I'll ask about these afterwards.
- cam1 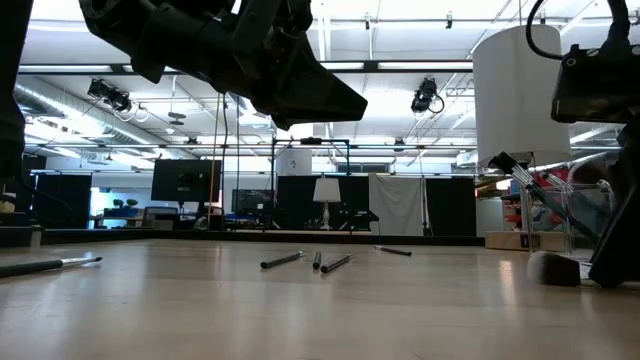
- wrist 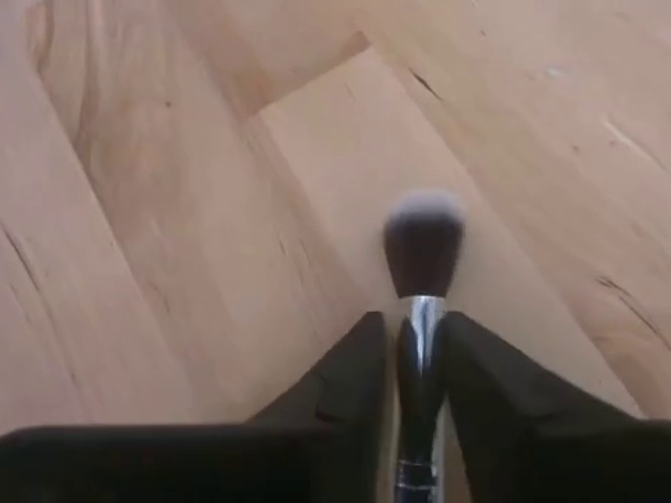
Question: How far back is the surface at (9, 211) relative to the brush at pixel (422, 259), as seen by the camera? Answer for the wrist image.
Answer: Roughly 3.2cm.

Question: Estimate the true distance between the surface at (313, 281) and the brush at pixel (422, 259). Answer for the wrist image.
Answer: I'd say 3.0cm.

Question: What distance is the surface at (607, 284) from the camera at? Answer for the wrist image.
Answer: Close to 10.8cm.

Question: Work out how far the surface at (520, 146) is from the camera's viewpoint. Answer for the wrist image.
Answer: 12.0cm.

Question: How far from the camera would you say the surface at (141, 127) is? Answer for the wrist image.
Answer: Estimated at 14.0cm.

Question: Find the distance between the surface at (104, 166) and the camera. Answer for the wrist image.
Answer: Depth: 13.8cm.

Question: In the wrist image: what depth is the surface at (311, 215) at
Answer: Maybe 12.4cm.

